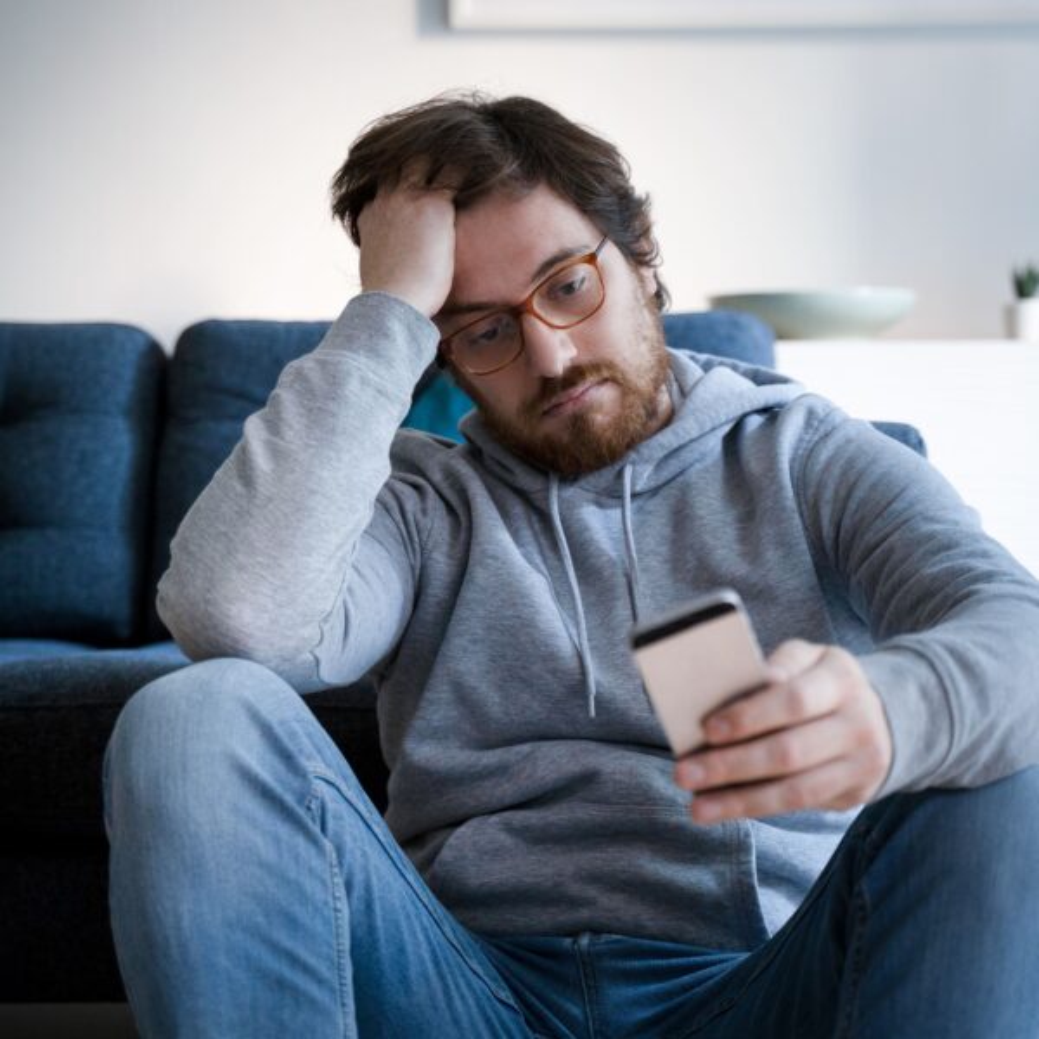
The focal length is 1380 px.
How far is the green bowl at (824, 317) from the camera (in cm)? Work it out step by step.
Edges: (712, 308), (914, 301)
Actual span ≈ 34.2 cm
Apparent span = √((914 − 712)² + (308 − 301)²) = 202 px
Depth = focal length × actual span ÷ apparent span = 1380 × 34.2 ÷ 202 = 233.6 cm
